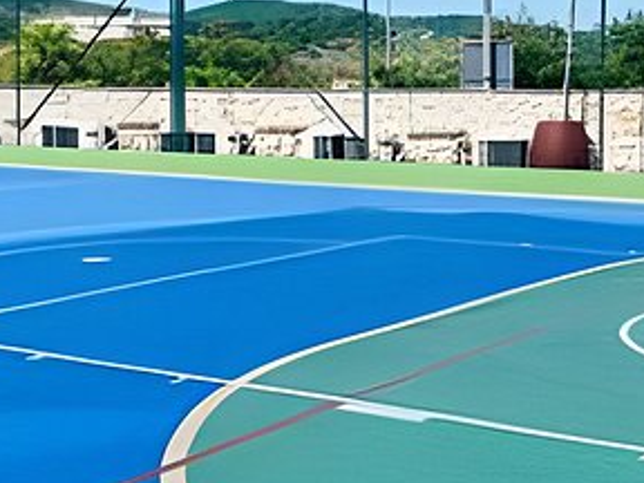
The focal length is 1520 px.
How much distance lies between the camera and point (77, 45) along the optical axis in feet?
91.7

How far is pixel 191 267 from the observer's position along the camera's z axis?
12.8 meters

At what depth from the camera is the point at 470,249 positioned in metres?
14.0

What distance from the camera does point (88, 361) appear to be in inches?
343

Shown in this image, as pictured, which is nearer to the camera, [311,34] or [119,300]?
[119,300]

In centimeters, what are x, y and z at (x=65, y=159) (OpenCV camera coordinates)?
(-425, -136, 2532)

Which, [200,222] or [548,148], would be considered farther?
[548,148]

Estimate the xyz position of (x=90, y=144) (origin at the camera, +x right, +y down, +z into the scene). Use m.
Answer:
(-4.17, -1.76, 27.46)

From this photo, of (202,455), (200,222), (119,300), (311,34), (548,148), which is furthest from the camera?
(311,34)

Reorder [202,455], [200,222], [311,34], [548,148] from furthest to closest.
[311,34], [548,148], [200,222], [202,455]

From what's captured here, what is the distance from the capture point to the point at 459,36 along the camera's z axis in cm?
2307

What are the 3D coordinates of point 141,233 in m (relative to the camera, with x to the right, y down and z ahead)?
(-1.81, -0.08, 15.41)

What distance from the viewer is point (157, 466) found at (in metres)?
6.39

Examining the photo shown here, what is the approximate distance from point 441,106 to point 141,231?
8.13 meters

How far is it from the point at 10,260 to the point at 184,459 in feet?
23.8

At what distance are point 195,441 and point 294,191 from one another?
1398cm

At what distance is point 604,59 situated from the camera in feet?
64.6

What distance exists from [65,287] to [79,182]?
10795 millimetres

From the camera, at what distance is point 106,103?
27095mm

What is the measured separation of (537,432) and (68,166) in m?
19.1

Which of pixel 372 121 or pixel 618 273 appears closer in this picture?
pixel 618 273

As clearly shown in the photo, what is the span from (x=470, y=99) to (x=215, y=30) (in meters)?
4.76

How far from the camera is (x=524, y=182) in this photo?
20.0m
